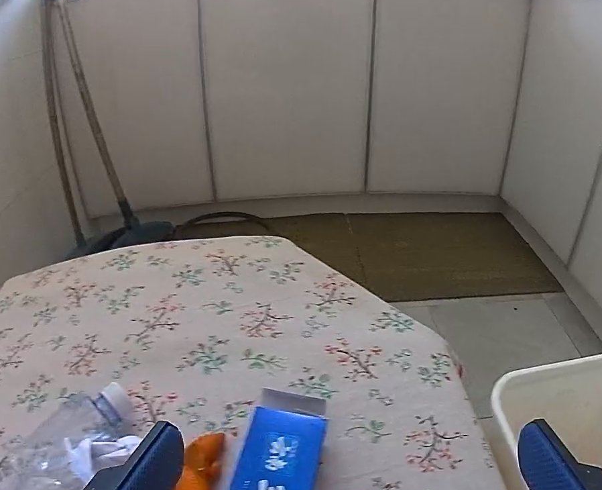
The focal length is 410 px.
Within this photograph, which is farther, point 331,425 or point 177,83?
point 177,83

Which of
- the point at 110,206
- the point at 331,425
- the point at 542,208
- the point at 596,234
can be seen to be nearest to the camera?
the point at 331,425

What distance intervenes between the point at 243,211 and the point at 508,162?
2.513 feet

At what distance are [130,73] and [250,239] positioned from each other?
65.7 cm

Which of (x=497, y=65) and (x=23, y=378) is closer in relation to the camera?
(x=23, y=378)

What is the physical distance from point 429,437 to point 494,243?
0.88m

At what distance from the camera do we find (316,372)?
376 mm

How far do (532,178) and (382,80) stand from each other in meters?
0.46

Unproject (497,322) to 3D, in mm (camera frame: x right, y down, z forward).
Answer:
(414, 156, 793)

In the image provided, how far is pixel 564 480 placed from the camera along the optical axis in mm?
66

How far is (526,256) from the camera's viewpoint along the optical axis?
3.273 feet

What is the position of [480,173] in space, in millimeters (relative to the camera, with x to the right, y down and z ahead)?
(505, -219, 1102)

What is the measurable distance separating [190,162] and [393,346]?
83.1cm

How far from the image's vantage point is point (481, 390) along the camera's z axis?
64.9cm

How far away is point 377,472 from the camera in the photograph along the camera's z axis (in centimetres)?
28.0

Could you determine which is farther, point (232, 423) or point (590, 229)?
point (590, 229)

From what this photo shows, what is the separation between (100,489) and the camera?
7.2 cm

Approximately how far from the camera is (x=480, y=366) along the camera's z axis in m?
0.69

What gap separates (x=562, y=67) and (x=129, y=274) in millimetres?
959

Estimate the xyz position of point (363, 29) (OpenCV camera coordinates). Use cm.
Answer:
(13.3, -52.5, 89.8)

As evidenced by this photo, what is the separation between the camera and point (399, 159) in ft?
3.54

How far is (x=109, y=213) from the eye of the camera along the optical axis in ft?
3.66

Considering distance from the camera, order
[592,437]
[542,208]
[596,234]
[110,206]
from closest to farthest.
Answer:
[592,437], [596,234], [542,208], [110,206]
